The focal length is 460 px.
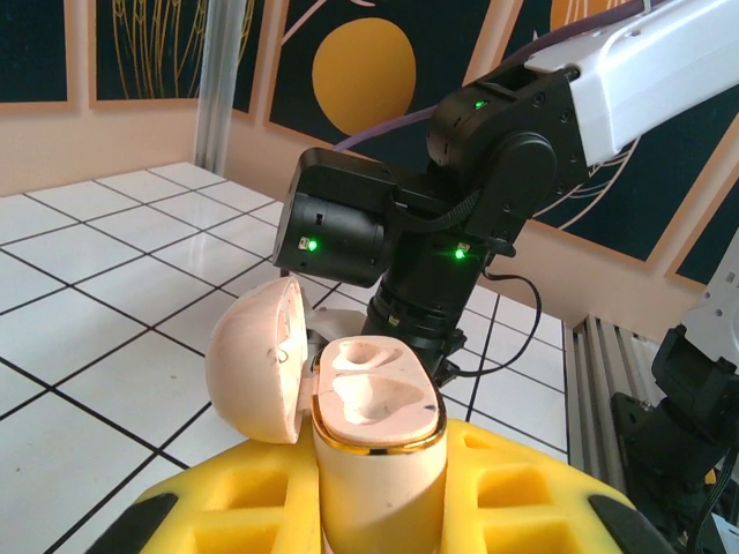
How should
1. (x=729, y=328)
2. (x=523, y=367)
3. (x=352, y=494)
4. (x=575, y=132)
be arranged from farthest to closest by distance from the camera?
(x=523, y=367) > (x=729, y=328) > (x=575, y=132) > (x=352, y=494)

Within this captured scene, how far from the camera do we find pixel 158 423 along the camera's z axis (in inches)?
13.38

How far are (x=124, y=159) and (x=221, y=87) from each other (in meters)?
0.218

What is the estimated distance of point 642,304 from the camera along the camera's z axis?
699mm

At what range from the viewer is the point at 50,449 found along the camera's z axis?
299 millimetres

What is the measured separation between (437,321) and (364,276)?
0.181 feet

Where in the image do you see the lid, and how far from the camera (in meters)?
[256,364], 0.065 meters

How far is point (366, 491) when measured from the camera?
0.066 m

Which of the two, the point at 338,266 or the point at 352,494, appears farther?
the point at 338,266

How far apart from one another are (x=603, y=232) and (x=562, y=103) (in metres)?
0.535

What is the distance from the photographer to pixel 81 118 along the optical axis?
1.991 ft

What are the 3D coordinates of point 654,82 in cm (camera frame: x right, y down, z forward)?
(14.3, -9.8, 22.5)

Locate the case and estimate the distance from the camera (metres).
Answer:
(375, 421), 0.073 metres

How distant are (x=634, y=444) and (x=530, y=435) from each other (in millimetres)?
107

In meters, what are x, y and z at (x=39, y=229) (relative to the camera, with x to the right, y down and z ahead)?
(-0.372, -0.057, 0.514)

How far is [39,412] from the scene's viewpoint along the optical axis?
31.9 centimetres

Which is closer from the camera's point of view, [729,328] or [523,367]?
[729,328]

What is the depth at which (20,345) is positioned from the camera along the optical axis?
36.6cm

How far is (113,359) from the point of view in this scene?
0.380 m
